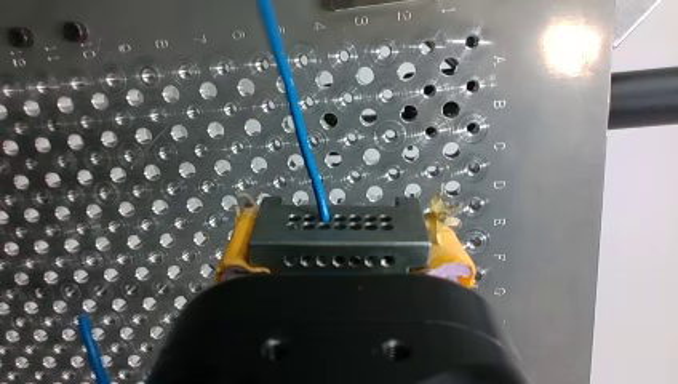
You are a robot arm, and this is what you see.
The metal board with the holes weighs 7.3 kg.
I'd like the distance from the camera to point (598, 114). Estimated at 0.228 metres.
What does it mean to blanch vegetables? Boil them briefly, then chill in ice water
What's the camera's distance to the black connector at (336, 239)? That's 0.112 metres.
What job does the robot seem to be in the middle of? Handling a cable at a perforated board
What's the length of the vector from point (445, 143) to the black connector at (336, 239)? About 0.144 metres, straight-line.
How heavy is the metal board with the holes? The metal board weighs 7.3 kg.
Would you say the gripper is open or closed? It's hard to tell from this view
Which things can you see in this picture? There is a metal board full of holes with letters and numbers, a dark block with rows of holes, blue cables, some yellow-orange material and a black gripper part.
